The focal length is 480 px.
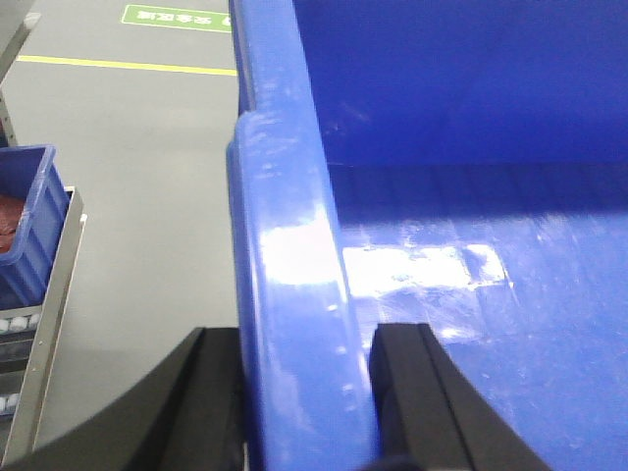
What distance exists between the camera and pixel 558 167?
1.160ft

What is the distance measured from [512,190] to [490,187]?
0.022 metres

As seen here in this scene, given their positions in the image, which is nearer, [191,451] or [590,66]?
[191,451]

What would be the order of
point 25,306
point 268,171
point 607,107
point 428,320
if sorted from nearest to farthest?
point 268,171
point 428,320
point 607,107
point 25,306

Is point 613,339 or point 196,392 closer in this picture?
point 196,392

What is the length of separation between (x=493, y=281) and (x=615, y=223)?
0.410 ft

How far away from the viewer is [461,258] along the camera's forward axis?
296 mm

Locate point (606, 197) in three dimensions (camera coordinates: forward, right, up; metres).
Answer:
(0.363, 0.226, 0.012)

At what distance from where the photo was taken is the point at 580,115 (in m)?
0.341

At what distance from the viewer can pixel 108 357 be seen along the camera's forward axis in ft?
3.441

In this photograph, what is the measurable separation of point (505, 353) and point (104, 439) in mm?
257

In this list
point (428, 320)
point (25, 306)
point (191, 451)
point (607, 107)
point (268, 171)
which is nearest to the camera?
point (191, 451)

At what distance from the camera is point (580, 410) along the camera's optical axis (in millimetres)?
276

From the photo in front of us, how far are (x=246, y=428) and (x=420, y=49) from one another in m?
0.213

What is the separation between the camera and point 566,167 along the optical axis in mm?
358

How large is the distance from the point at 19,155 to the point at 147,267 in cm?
39.3

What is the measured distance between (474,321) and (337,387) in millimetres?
215

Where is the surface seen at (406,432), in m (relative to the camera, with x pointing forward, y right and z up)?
(0.073, 0.016, -0.033)

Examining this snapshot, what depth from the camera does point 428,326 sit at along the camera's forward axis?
100 mm

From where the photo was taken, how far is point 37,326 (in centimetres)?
104.4

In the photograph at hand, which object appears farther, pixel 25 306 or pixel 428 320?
pixel 25 306

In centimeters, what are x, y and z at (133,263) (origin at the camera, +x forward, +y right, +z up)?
(109.1, -37.8, -11.1)

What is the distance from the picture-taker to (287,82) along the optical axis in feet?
0.365
